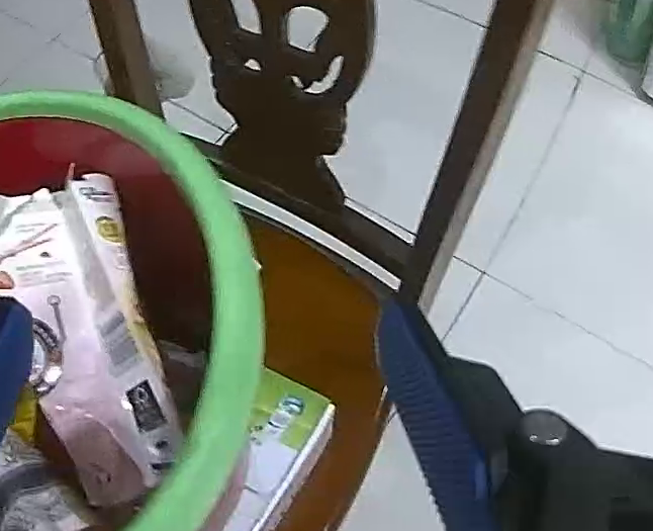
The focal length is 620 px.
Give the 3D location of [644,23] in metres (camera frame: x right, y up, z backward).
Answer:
(0.745, 0.493, -1.204)

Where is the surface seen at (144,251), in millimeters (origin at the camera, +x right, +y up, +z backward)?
(-91, 6, -302)

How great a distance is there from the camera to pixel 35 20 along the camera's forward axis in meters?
1.436

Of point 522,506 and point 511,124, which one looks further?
point 511,124

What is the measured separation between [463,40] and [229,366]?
1.325m

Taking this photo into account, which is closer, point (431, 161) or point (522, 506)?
point (522, 506)

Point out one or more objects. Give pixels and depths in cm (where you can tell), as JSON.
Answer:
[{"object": "green-and-white booklet", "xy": [270, 451]}, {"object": "pink carton", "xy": [100, 320], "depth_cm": 26.0}]

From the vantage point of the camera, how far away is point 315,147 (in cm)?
52.2

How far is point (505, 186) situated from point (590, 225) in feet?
0.606

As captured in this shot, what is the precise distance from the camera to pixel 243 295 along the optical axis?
0.680ft

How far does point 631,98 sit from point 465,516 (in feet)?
4.568

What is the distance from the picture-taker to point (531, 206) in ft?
3.711

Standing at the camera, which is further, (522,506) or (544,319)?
(544,319)

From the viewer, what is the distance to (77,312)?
0.261 metres

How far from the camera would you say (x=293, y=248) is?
2.099 feet

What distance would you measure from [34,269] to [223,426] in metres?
0.133

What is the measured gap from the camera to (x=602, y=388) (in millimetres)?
980

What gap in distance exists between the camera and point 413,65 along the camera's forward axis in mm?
1319
